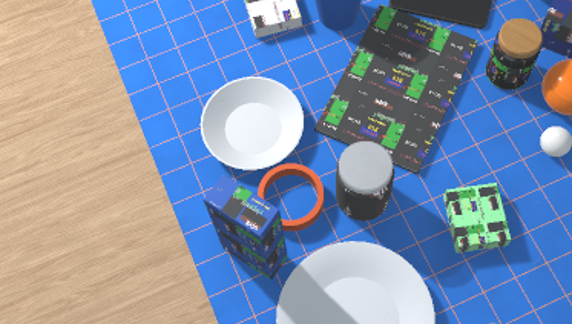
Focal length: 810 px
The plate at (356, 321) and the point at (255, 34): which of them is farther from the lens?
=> point at (255, 34)
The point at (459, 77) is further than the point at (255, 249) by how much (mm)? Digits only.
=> 194
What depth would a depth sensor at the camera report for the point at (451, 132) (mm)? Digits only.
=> 1168
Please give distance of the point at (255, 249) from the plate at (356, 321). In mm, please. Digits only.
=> 178
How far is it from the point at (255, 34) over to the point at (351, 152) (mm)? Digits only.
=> 300
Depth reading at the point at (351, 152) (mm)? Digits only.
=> 1042
